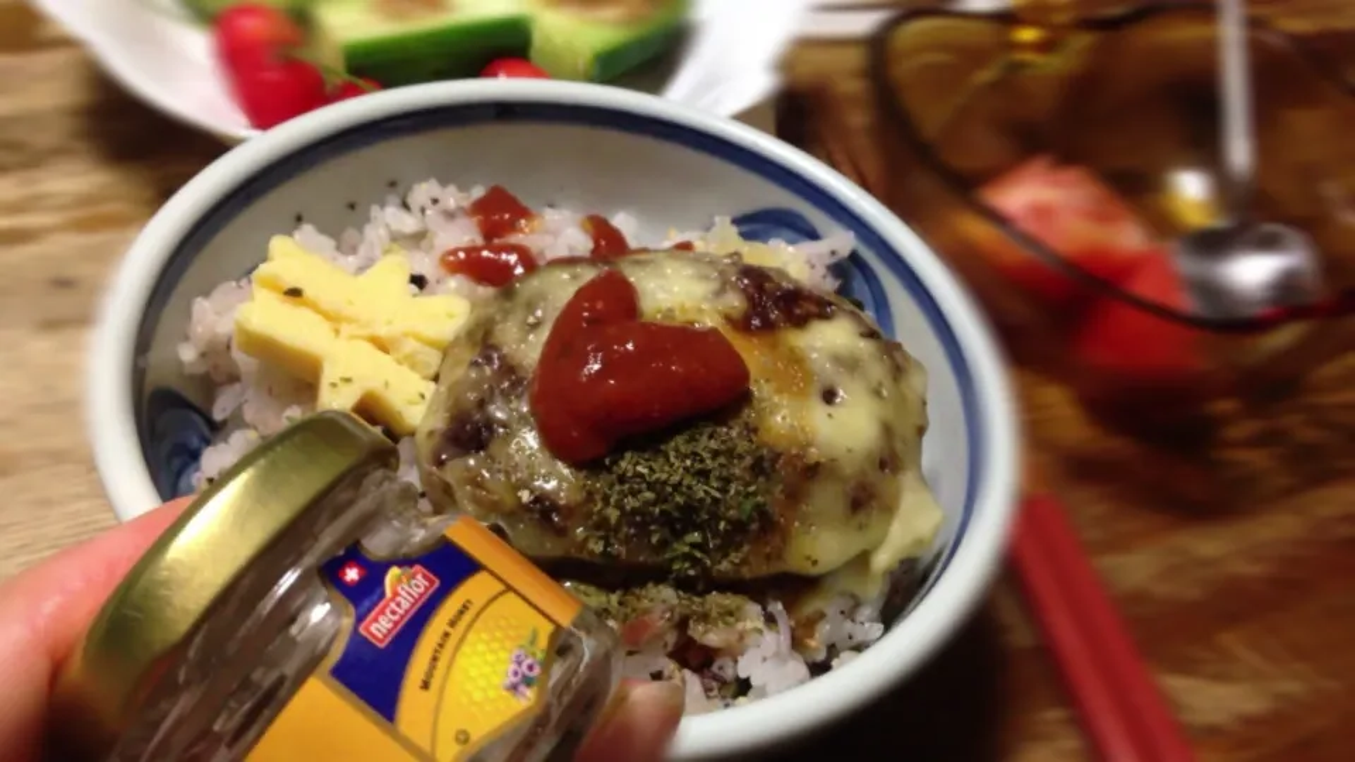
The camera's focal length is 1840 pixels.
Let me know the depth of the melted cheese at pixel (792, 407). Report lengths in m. 0.281 m
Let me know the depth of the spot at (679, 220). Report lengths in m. 0.349 m
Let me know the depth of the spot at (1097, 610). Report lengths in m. 0.314 m
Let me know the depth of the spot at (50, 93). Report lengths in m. 0.394 m
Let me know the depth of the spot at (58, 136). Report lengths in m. 0.384 m
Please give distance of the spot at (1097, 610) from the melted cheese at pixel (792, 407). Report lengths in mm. 72 mm
